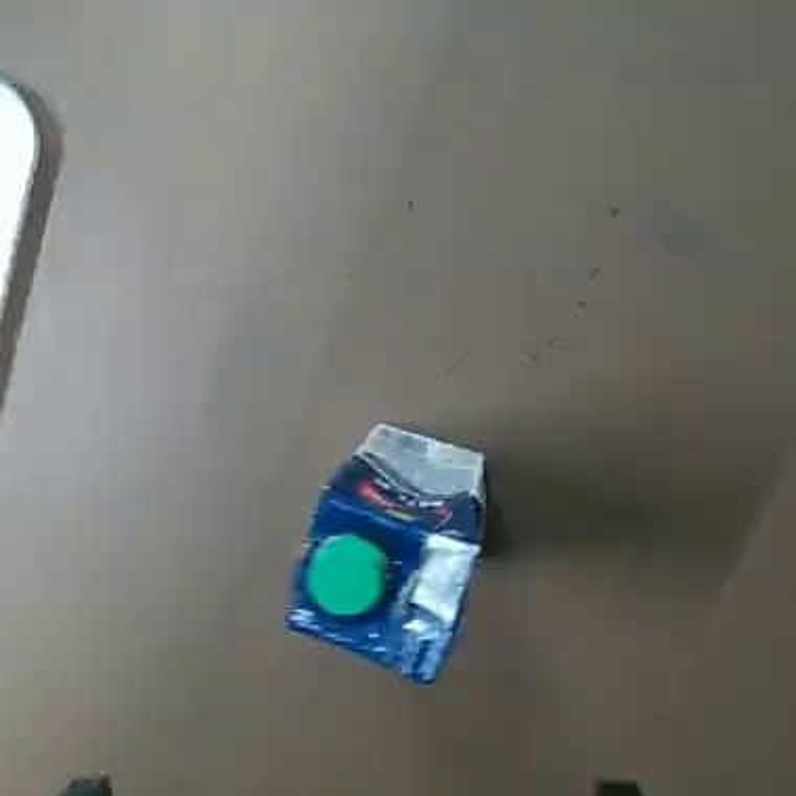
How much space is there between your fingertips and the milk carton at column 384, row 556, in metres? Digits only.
0.190
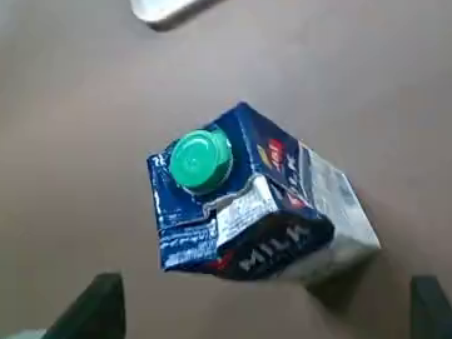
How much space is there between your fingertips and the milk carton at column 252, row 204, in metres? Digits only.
0.075
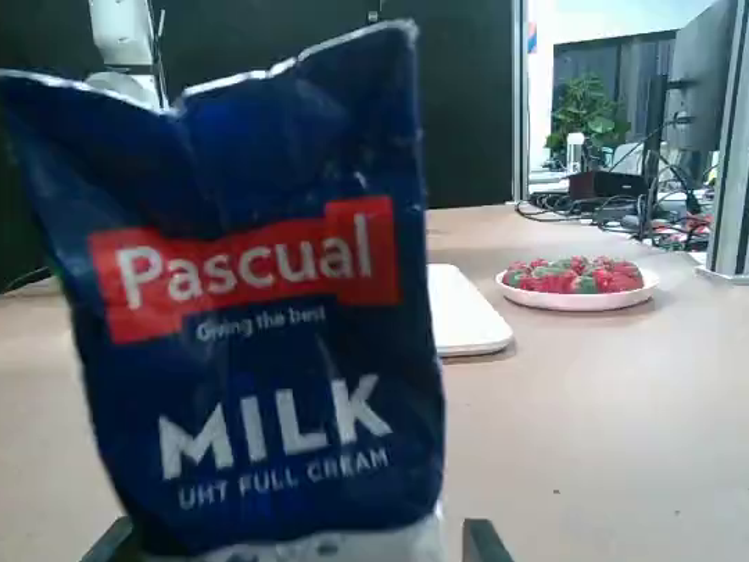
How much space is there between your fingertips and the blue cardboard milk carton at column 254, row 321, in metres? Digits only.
0.081
